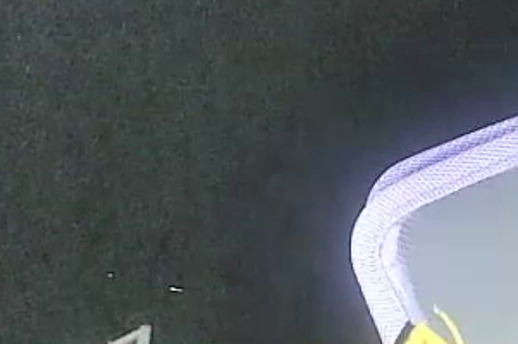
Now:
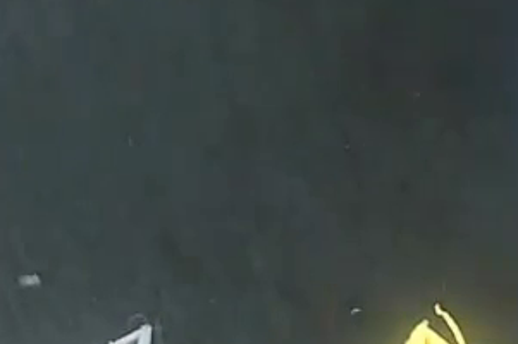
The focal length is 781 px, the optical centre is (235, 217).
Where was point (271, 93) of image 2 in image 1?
out of view
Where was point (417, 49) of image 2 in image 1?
out of view
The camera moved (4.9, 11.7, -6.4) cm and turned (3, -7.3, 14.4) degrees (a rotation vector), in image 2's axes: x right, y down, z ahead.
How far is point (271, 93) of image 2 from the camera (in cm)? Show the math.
Same point in image 1: out of view, so can't triangulate
Depth ≈ 29.7 cm
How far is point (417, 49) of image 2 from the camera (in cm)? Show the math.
Same point in image 1: out of view, so can't triangulate
Depth ≈ 29.0 cm
